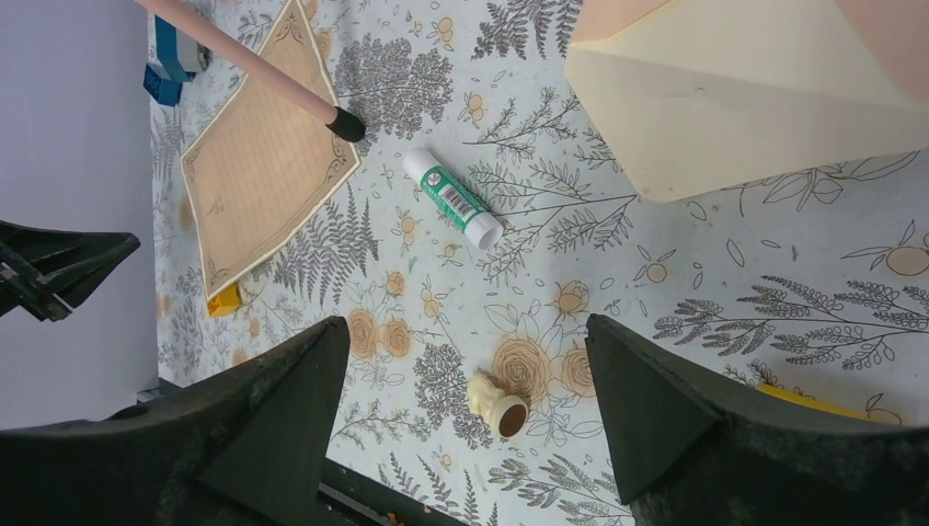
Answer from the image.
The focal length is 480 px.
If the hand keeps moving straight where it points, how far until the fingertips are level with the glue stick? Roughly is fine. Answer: The fingertips would draw level with the glue stick after a forward move of 11 centimeters.
